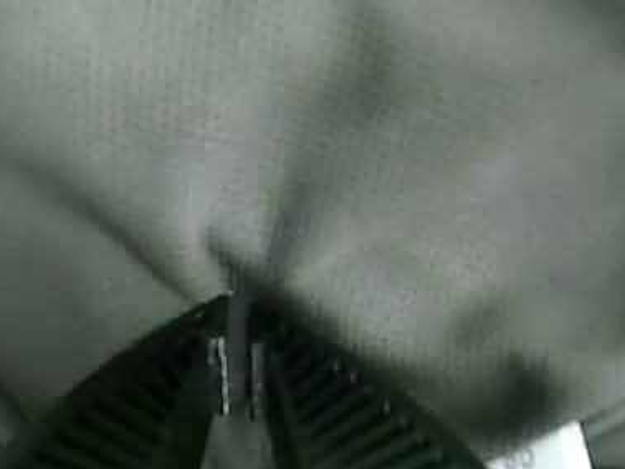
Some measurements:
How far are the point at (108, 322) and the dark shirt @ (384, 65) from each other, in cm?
That's roughly 7.2 centimetres.
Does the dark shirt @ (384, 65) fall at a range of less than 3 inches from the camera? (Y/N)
N
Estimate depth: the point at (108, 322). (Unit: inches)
It's about 5.7 inches away.
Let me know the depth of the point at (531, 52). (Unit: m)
That's 0.129 metres.
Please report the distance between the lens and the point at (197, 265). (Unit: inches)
That's 5.4 inches.
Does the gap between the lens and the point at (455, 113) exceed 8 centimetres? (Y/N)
Y
